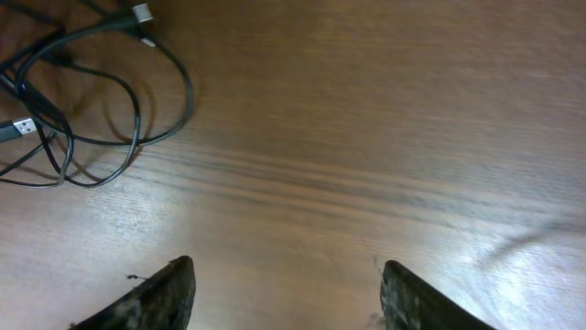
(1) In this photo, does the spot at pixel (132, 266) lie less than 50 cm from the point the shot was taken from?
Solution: Yes.
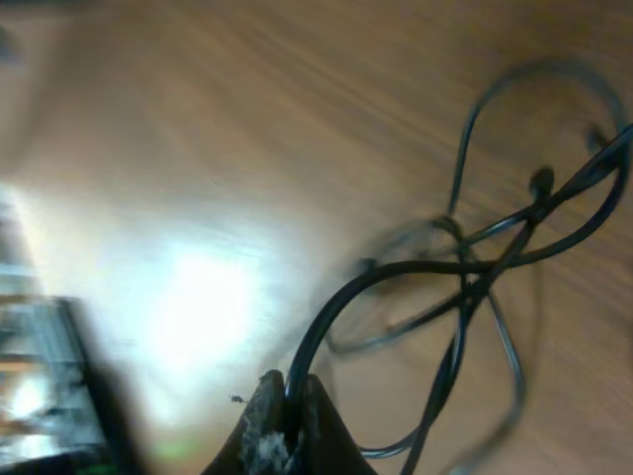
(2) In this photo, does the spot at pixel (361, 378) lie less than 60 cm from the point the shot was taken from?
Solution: Yes.
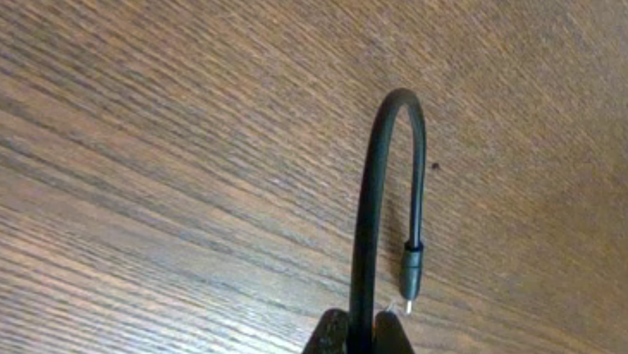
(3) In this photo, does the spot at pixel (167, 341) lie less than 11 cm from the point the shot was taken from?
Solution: No.
